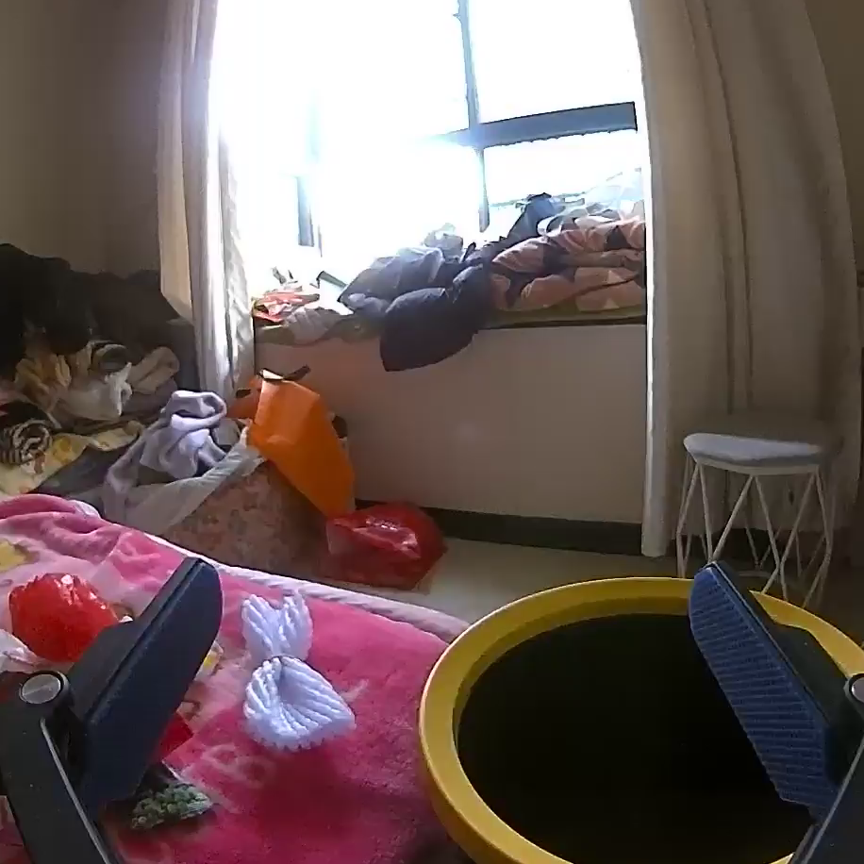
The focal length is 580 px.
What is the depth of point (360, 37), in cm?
237.1
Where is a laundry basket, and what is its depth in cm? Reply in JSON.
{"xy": [599, 776], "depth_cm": 37.9}
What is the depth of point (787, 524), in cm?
108.4
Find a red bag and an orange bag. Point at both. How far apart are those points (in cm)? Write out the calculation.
Red bag: pixel (390, 542), depth ≈ 155.0 cm
Orange bag: pixel (290, 431), depth ≈ 158.4 cm
Difference across the image ≈ 41.6 cm
Depth difference = 158.4 - 155.0 = 3.4 cm
Total distance = √(difference across the image² + depth difference²) = √(41.6² + 3.4²) = 41.7 cm
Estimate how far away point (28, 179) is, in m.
1.94
